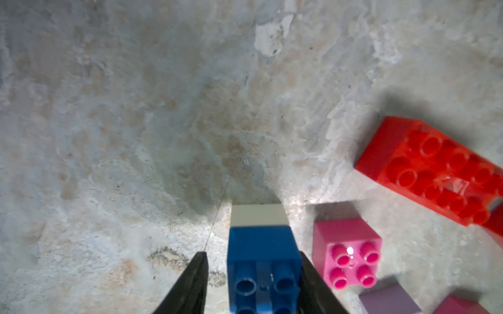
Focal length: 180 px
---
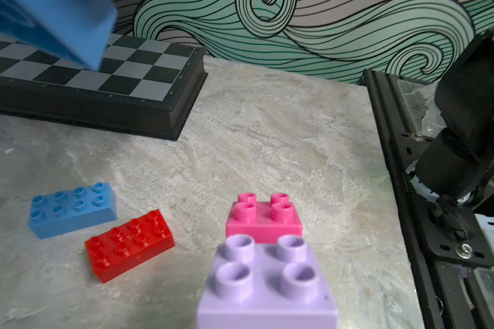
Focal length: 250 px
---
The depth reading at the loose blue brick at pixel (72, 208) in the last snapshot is 0.222 metres.
